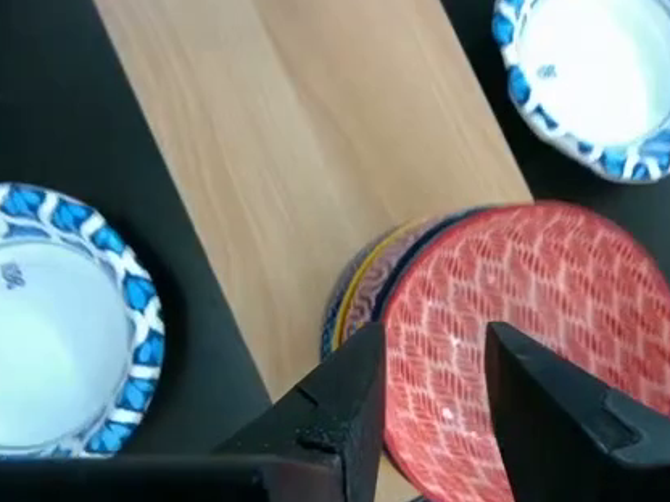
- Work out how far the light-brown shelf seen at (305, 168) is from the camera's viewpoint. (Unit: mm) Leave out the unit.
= 324
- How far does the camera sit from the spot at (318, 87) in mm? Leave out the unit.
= 330
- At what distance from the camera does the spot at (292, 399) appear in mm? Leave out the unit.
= 72
